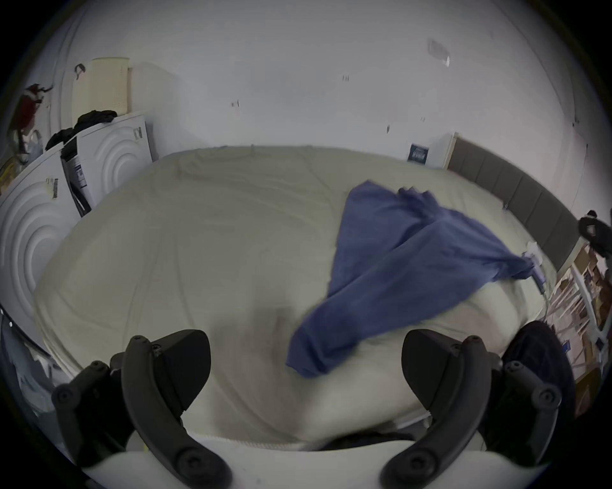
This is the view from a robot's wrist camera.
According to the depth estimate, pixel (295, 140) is 40.4 inches from the camera.
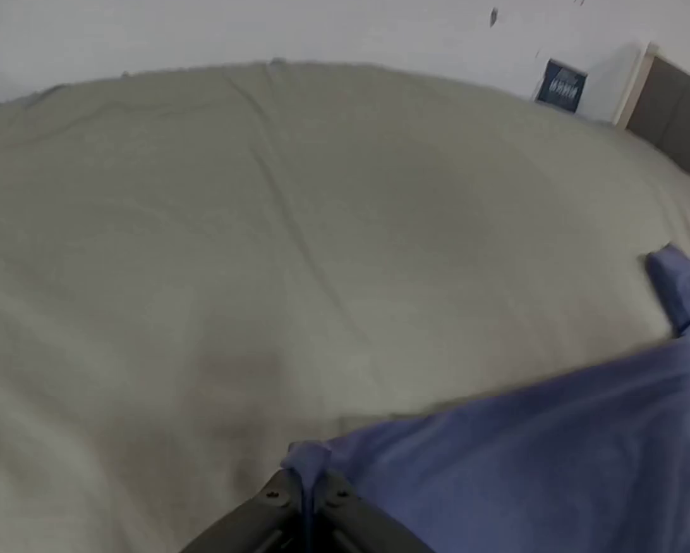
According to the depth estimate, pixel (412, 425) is 6.6 inches from the camera.
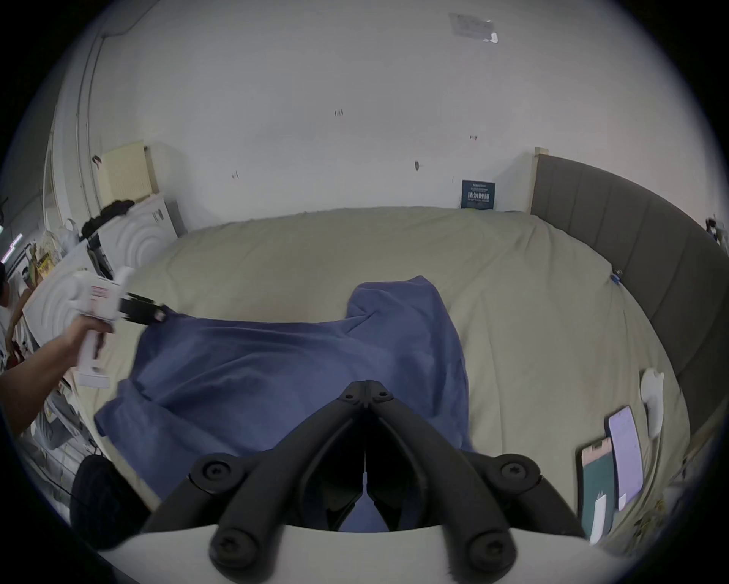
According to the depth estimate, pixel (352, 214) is 34.1 inches from the camera.
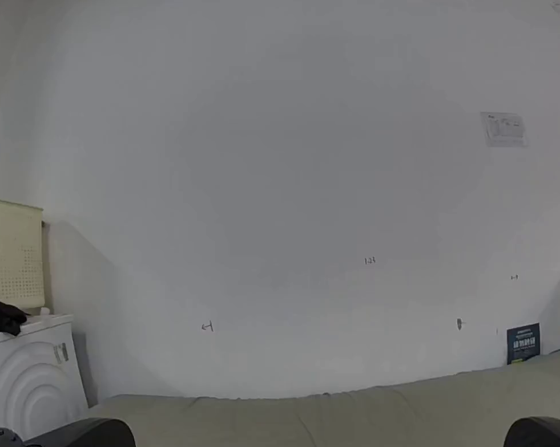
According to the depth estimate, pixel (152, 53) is 55.4 inches from the camera.
